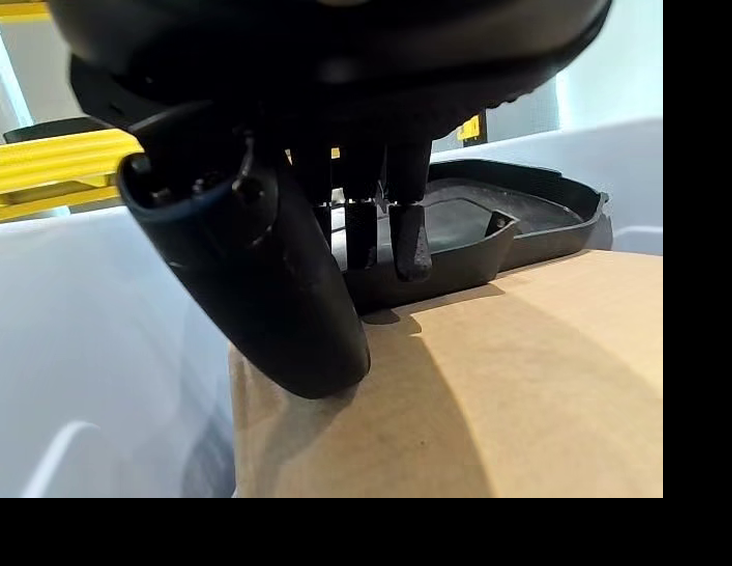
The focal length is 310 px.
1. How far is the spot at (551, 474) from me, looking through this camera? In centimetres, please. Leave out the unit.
7.5
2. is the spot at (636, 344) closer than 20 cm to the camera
Yes.
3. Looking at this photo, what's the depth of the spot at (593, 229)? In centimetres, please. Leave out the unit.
16.5
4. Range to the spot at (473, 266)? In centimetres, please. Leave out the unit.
14.1
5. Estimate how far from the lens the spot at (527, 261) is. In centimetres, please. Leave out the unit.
15.9
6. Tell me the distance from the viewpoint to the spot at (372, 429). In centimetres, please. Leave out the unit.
9.3
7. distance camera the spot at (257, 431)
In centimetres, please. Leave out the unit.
10.3
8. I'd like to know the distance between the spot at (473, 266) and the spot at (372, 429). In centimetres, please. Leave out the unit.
8.6
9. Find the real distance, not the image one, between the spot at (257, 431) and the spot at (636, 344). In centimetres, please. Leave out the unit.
12.9
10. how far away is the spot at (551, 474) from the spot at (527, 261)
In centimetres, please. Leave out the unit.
10.8
